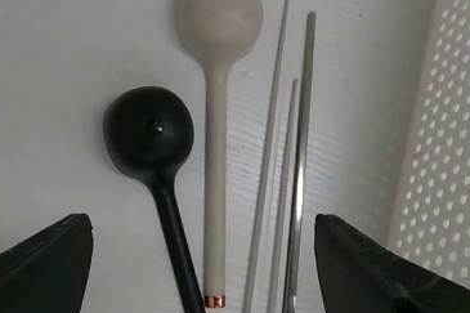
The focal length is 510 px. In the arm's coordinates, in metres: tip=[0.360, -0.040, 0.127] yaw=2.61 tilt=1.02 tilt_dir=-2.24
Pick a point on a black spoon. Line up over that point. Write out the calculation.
Black spoon: at (147, 124)
Where the gripper would land: (158, 227)
Error right in the image ≈ -0.008 m
Error up in the image ≈ 0.050 m
Image right, in the arm's axes = (cos(yaw), sin(yaw)) = (cos(2.61), sin(2.61)) = (-0.862, 0.507)
Image up, in the arm's axes = (-sin(yaw), cos(yaw)) = (-0.507, -0.862)
Move = error right × image right + error up × image up = -0.008 × (-0.862, 0.507) + 0.050 × (-0.507, -0.862) = (-0.018, -0.047) m
New position = tip + move = (0.360, -0.040) + (-0.018, -0.047) = (0.342, -0.087) m
Distance to move = √((-0.018)² + (-0.047)²) = 0.050 m
Lined up before moving (within 0.02 m)? 0.050 ≥ 0.02, so no
